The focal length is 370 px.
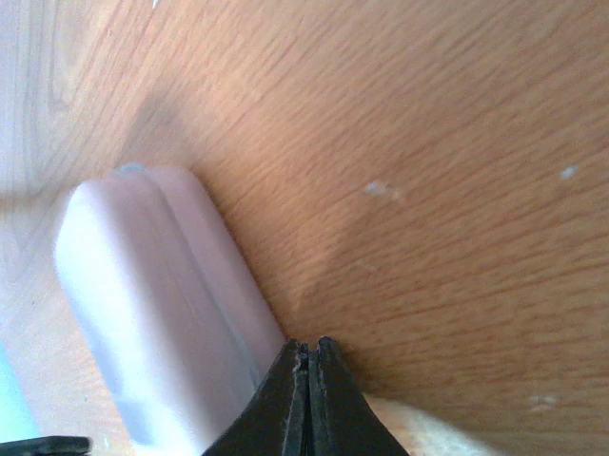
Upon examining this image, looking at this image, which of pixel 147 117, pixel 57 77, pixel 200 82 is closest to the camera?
pixel 200 82

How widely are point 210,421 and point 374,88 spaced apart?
0.259 feet

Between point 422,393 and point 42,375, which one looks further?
point 42,375

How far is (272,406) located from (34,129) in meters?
0.21

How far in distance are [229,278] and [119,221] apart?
0.03 m

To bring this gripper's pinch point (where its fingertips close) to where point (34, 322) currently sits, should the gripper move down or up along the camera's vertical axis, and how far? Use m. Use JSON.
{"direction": "down", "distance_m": 0.057}

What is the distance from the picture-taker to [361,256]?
0.08 m

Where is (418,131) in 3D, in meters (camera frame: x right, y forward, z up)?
(0.020, 0.065, 0.017)

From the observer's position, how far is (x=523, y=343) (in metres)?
0.06

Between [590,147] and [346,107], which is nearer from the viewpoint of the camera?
[590,147]

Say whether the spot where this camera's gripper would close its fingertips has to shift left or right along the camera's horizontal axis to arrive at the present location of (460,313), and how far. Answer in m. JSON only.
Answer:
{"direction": "right", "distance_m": 0.027}

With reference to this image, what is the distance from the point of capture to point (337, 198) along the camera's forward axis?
8.0cm

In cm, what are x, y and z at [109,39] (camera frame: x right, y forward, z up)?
(-6.5, 12.4, 6.3)

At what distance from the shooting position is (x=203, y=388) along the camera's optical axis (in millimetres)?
85

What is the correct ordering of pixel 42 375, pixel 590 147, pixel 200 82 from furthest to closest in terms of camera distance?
pixel 42 375
pixel 200 82
pixel 590 147

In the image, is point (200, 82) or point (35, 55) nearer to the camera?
point (200, 82)

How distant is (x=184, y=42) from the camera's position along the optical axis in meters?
0.10

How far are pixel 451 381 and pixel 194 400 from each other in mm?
56

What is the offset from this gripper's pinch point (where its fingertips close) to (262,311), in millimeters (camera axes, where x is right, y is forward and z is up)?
(-13, 3, 10)

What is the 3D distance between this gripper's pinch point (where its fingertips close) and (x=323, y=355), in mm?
16

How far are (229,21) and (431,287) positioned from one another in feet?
0.24

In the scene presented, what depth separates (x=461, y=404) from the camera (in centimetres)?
7.4

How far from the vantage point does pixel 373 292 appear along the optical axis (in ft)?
0.27

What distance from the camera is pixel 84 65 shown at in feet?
0.46

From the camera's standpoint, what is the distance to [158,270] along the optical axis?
8.9 cm

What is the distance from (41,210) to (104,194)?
18.3cm

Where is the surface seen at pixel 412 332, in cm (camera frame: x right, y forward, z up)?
(2.2, 7.7, -2.2)
